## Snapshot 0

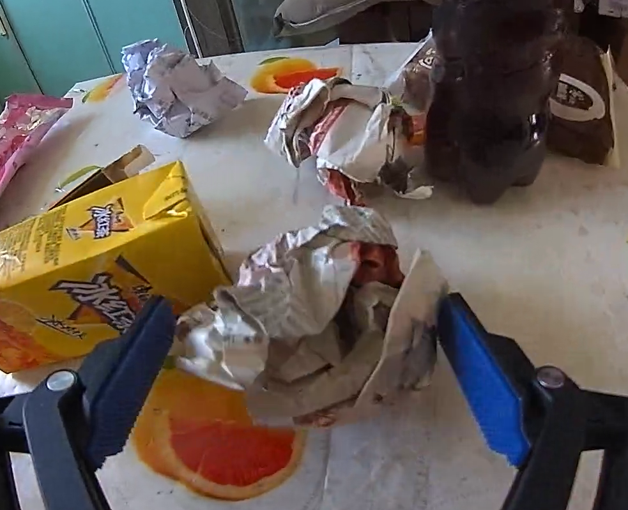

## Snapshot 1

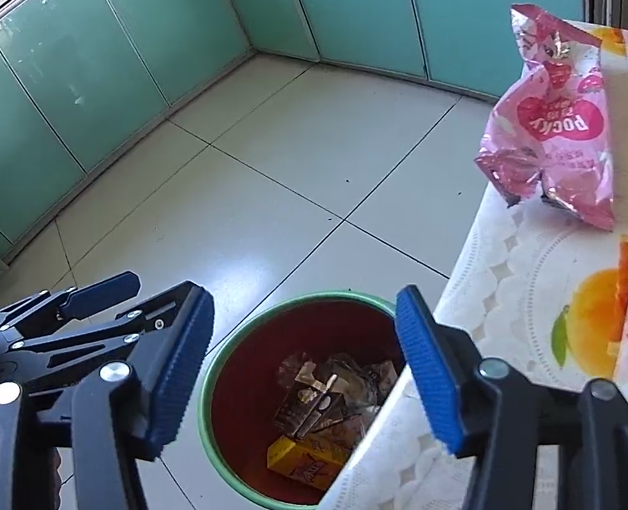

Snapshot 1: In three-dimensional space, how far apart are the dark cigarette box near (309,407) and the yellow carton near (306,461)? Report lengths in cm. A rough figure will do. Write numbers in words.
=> Eight centimetres
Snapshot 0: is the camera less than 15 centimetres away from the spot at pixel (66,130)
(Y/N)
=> N
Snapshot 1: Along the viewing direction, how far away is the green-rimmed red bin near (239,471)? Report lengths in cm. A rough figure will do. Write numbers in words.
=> Thirty-seven centimetres
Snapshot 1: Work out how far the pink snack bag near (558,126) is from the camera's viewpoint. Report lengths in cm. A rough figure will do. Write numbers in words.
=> Seventeen centimetres
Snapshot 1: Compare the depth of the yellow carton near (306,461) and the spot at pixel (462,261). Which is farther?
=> The yellow carton near (306,461)
